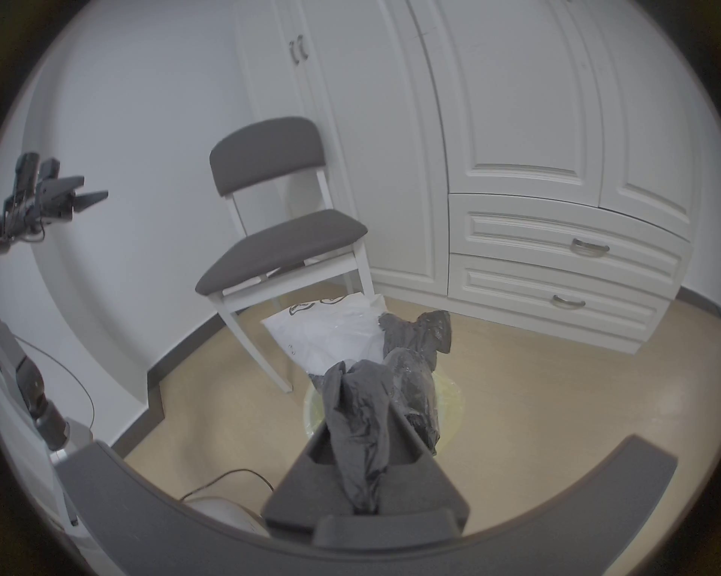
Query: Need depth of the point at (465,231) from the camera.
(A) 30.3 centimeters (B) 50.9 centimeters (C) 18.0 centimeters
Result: B
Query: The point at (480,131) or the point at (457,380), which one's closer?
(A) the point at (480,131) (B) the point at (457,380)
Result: A
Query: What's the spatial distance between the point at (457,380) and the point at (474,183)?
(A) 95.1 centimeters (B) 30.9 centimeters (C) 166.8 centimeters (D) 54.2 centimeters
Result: D
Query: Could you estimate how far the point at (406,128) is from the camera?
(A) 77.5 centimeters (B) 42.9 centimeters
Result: B
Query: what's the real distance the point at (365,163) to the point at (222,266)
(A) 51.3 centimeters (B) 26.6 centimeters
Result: A
